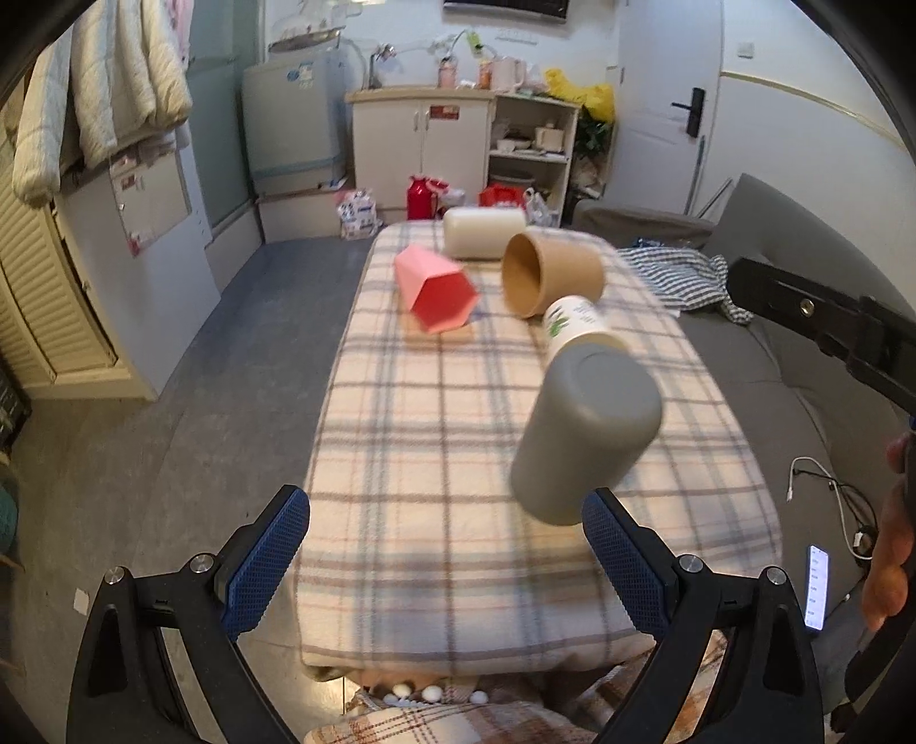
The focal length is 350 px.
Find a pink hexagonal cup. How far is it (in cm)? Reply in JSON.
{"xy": [437, 290], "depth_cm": 31.2}
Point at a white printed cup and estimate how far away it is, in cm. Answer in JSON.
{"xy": [571, 321], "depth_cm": 26.8}
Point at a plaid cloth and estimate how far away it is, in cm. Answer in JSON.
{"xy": [421, 569], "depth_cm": 19.3}
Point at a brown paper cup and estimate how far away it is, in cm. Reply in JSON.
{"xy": [545, 267], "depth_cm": 30.9}
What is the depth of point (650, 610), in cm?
6.0
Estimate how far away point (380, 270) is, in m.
0.425
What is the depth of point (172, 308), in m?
0.994
